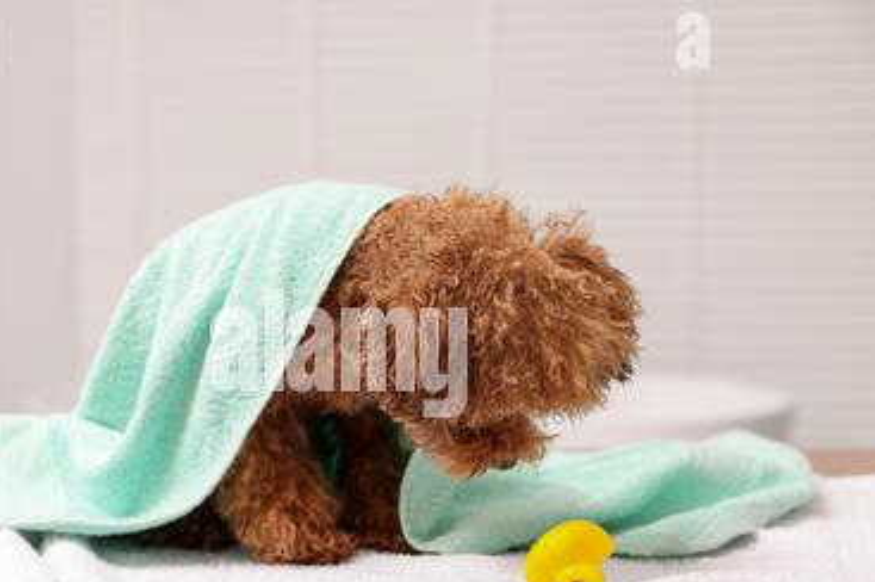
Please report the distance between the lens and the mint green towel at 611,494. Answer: 1.48 meters
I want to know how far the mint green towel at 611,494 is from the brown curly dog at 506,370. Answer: 0.23 meters
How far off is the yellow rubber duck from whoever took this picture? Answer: 1.35 meters
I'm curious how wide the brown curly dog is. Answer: 0.17 meters
